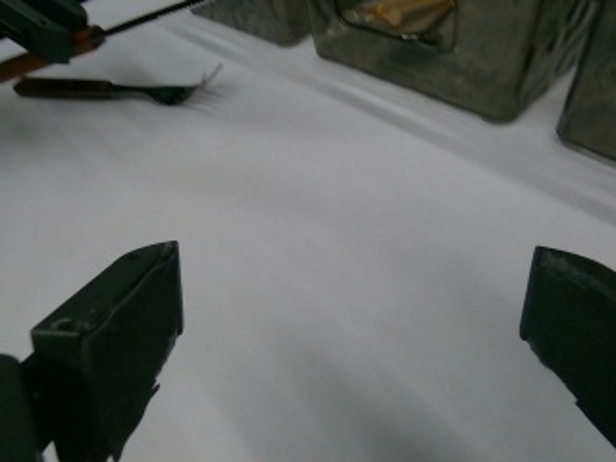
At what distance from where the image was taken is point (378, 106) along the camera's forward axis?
0.801 ft

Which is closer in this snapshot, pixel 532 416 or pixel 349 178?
pixel 532 416

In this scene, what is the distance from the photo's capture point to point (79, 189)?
0.840 feet

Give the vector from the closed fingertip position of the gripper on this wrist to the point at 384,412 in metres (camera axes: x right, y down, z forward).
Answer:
(0.016, 0.055, 0.028)

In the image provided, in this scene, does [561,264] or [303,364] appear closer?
[561,264]

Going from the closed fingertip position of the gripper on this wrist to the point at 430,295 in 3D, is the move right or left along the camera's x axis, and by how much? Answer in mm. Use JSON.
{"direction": "right", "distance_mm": 38}

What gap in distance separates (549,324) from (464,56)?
0.160 metres

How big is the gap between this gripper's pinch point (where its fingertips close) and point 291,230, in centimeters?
8.9

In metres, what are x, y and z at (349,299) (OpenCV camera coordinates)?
(0.017, 0.028, 0.170)

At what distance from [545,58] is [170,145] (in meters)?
0.214

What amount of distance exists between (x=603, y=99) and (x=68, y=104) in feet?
1.149

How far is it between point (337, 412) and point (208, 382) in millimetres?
51

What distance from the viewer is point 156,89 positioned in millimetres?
303

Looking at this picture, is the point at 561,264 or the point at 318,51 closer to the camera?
the point at 561,264

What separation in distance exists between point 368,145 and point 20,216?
21.1 cm

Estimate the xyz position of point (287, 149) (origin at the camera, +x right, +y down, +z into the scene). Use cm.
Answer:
(-1.1, -4.6, 23.7)

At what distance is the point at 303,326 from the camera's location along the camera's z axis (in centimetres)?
16.7

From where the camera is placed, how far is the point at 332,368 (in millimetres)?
153

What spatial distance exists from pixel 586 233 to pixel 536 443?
0.086 meters

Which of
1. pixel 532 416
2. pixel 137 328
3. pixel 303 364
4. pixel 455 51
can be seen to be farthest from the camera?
pixel 455 51

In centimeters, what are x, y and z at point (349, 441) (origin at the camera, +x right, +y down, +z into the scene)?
(1.4, 6.9, 13.7)

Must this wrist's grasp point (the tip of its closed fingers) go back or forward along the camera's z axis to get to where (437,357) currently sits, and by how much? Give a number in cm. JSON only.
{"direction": "forward", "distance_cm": 3.6}

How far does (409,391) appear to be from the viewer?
143 mm

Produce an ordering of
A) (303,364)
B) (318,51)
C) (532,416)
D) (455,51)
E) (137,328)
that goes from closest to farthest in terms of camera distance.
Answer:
1. (137,328)
2. (532,416)
3. (303,364)
4. (455,51)
5. (318,51)

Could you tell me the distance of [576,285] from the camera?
7.7cm

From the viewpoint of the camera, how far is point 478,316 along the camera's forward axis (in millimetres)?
154

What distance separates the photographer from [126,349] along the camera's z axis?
0.068 metres
